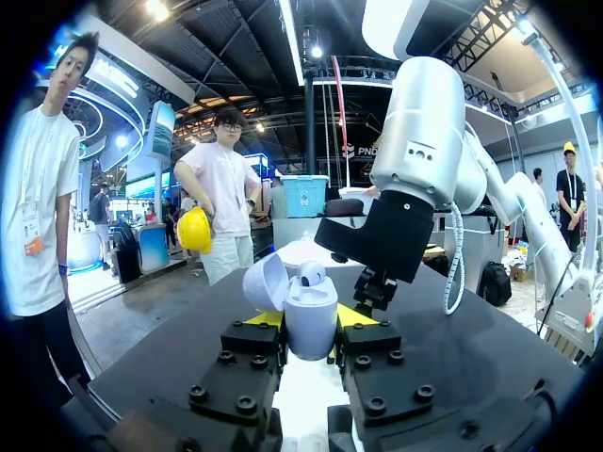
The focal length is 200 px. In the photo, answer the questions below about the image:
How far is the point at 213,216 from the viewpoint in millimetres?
885

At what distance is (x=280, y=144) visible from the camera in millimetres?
5954

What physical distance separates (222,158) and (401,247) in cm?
102.6

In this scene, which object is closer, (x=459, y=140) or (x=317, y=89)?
(x=459, y=140)

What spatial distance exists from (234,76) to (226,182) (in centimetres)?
424.7

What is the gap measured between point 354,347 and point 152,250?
3.372 meters

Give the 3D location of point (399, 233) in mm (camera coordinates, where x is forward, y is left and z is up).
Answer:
(167, -81, -2)

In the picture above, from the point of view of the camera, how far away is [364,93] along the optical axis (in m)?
3.704

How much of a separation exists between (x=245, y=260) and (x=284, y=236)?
1.253ft

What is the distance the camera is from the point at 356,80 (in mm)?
2537

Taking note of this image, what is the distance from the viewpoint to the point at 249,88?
3.889 meters

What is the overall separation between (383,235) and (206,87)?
18.426ft

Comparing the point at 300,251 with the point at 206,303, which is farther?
the point at 300,251

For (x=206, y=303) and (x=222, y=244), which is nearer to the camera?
(x=206, y=303)

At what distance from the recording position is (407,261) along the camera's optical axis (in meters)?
0.164

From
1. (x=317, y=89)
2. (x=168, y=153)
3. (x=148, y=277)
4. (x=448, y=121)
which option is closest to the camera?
(x=448, y=121)

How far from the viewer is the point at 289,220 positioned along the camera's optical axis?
135.2 cm

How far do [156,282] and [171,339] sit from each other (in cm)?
279.9

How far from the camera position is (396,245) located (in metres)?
0.168

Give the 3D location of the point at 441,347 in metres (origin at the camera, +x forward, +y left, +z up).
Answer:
(0.201, -0.187, -0.168)

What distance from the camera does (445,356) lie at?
0.180 meters

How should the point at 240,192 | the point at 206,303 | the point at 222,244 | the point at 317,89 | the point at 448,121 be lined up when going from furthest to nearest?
the point at 317,89 > the point at 240,192 > the point at 222,244 > the point at 206,303 > the point at 448,121

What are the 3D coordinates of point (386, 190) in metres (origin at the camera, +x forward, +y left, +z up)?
(0.178, -0.073, 0.038)
